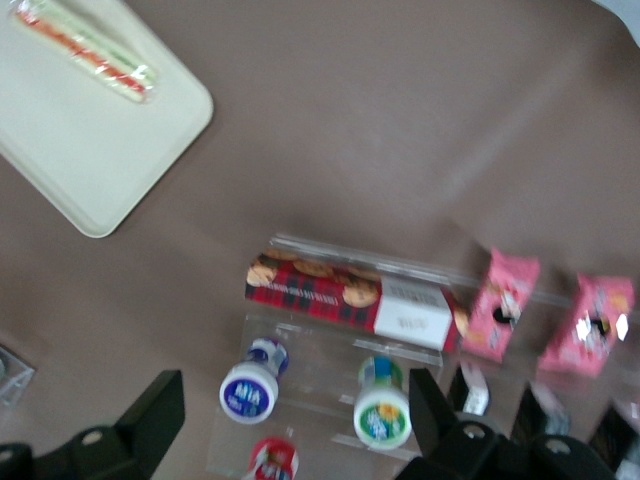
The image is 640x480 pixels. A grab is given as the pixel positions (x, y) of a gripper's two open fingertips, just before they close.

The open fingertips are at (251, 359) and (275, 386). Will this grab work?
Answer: No

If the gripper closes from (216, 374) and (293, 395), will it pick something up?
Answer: Yes

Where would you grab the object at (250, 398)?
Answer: [[222, 364], [287, 399]]

